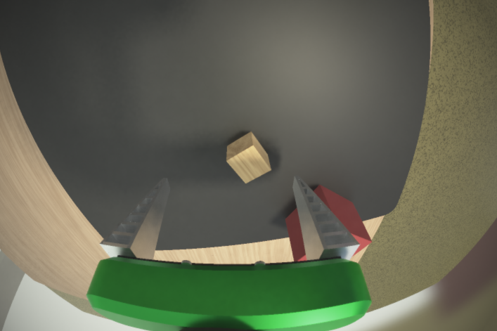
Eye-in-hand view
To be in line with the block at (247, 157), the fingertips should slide 13 mm to the right.
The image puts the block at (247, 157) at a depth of 154 mm.
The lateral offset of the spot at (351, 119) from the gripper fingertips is 101 mm to the right.
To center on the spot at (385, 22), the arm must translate right.
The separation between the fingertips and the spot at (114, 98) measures 116 mm.
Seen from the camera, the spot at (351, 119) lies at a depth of 159 mm.
